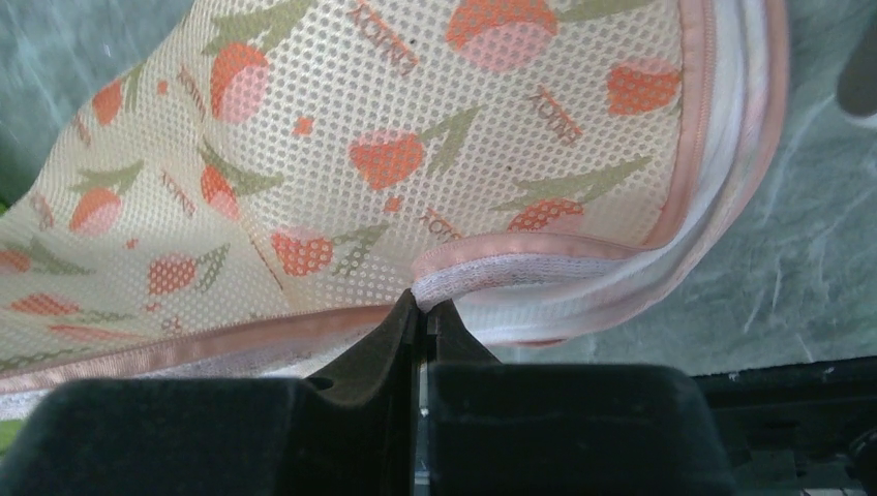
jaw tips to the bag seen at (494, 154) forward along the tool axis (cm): 4.1
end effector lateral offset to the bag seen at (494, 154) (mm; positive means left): -22
